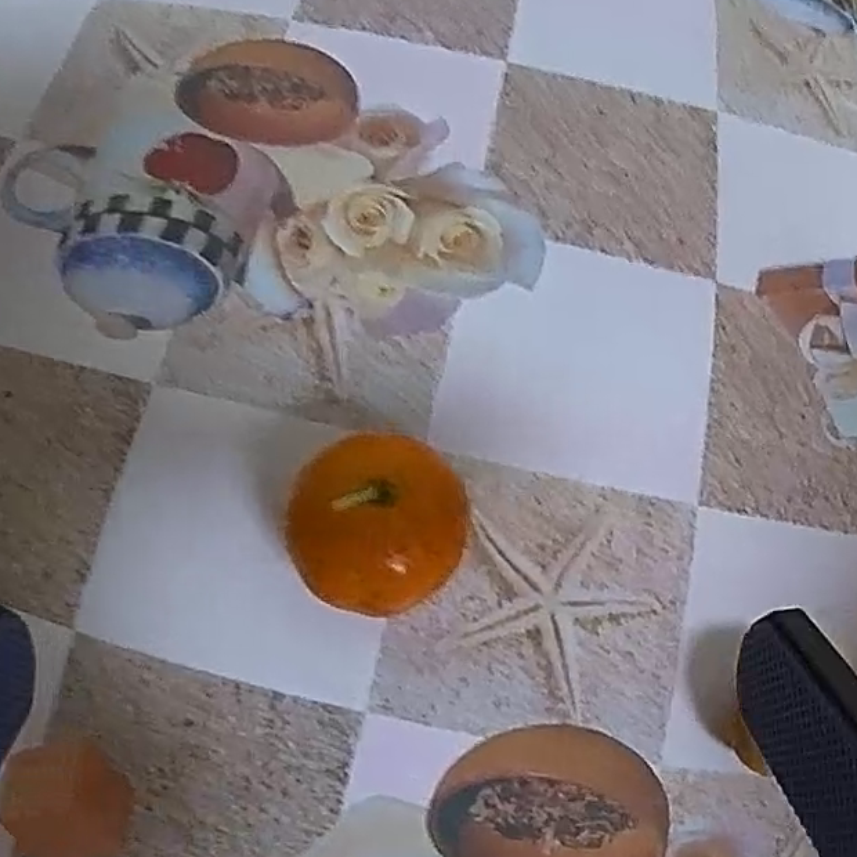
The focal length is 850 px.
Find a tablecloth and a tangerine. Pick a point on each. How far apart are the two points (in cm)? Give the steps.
Tablecloth: at (640, 161), depth: about 22.8 cm
Tangerine: at (375, 523), depth: about 15.7 cm
Gap across the image: about 11.5 cm
Depth gap = 22.8 - 15.7 = 7.1 cm
Straight-line distance = sqrt(gap across the image^2 + depth gap^2) = sqrt(11.5^2 + 7.1^2) = 13.5 cm
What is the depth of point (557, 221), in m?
0.218
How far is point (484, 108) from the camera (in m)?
0.234
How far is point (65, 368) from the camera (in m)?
0.199
